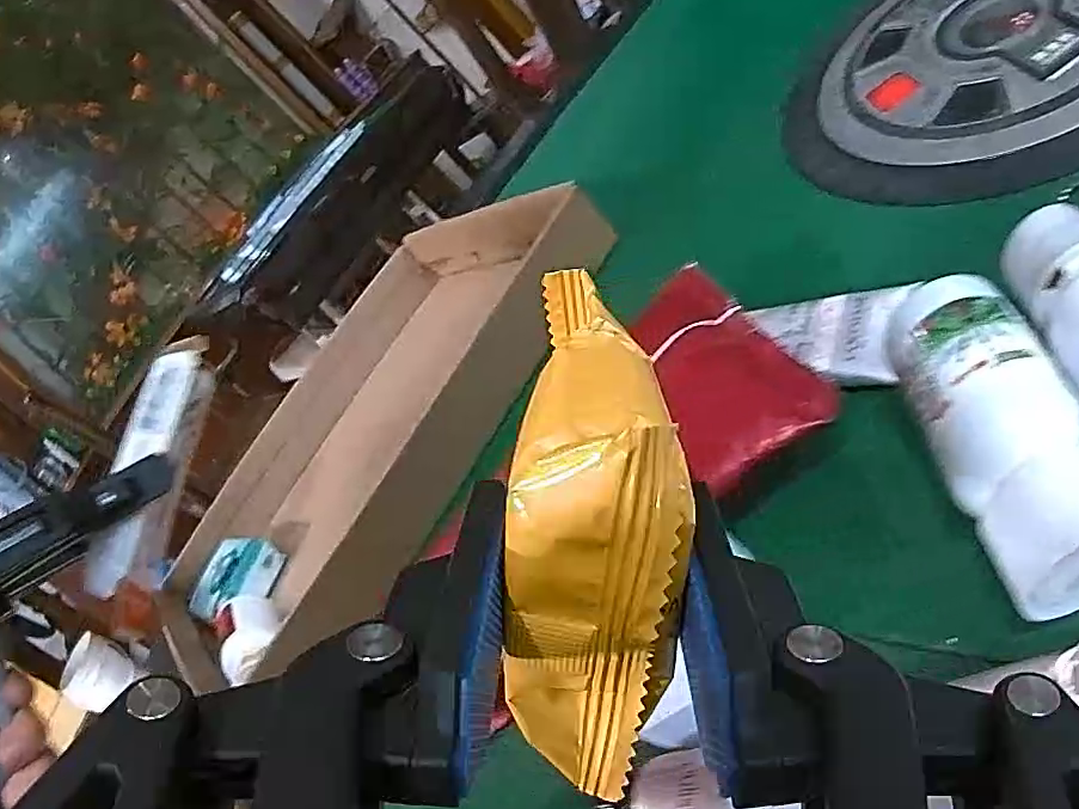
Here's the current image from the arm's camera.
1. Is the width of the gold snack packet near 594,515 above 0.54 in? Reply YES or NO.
YES
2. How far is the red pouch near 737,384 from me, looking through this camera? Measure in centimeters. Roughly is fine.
20 cm
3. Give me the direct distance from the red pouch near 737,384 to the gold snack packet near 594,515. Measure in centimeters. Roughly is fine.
11 cm
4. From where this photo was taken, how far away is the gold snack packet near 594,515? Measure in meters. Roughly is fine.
0.09 m
